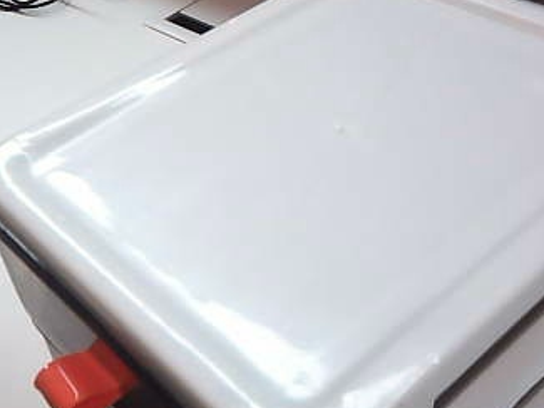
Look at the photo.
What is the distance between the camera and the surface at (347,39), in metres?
Around 0.247 metres.
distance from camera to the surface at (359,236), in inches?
Around 7.1 inches.
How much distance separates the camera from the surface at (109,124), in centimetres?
Around 21.8 centimetres.
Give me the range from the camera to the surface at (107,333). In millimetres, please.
Around 171 millimetres.
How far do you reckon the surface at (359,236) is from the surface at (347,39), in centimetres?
Around 9.0 centimetres.
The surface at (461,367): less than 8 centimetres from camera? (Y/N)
N.
